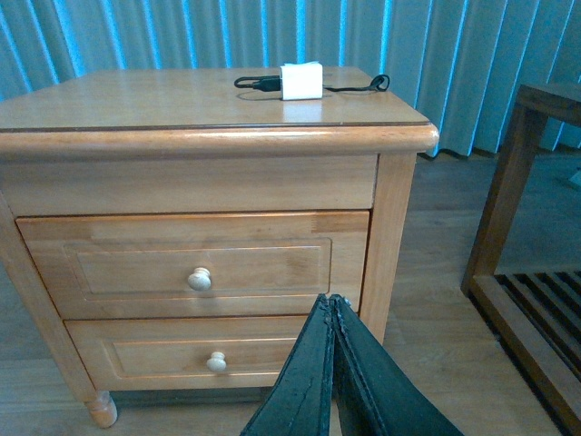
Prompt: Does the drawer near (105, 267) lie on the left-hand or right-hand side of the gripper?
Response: Left.

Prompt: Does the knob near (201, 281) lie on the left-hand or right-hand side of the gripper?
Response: Left.

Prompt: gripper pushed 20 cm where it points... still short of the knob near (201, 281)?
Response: Yes.

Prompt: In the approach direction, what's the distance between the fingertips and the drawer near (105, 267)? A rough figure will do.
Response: 0.25 m.

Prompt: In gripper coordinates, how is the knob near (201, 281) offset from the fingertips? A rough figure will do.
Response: Left by 0.11 m; down by 0.19 m; forward by 0.24 m.

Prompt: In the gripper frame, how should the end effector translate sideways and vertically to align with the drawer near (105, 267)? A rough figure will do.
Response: Left by 0.22 m; down by 0.18 m.

